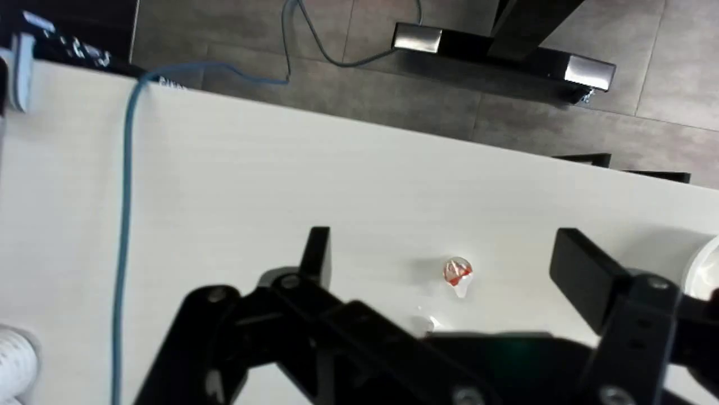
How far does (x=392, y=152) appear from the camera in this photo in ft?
1.62

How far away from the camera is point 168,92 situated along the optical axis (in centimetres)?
52.6

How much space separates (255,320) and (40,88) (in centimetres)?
62.3

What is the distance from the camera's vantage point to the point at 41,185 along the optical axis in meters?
0.56

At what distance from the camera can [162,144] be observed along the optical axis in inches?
20.96

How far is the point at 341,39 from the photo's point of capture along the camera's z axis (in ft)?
4.40

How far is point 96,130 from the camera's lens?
0.54 m

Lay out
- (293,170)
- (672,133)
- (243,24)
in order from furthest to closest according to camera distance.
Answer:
1. (243,24)
2. (672,133)
3. (293,170)

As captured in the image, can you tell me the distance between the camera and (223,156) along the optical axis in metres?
0.52

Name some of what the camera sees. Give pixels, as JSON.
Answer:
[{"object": "cable", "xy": [124, 192]}]

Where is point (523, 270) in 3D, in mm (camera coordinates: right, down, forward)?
(188, 78, 485)

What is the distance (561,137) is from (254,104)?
41.35 inches

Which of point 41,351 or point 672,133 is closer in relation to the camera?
point 41,351

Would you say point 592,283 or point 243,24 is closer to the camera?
point 592,283

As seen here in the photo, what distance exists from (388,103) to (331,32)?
300 mm

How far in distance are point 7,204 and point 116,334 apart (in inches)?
9.35

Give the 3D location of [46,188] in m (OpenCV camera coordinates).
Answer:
(-0.429, -0.021, 0.559)

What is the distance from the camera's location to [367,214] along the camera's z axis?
19.83 inches
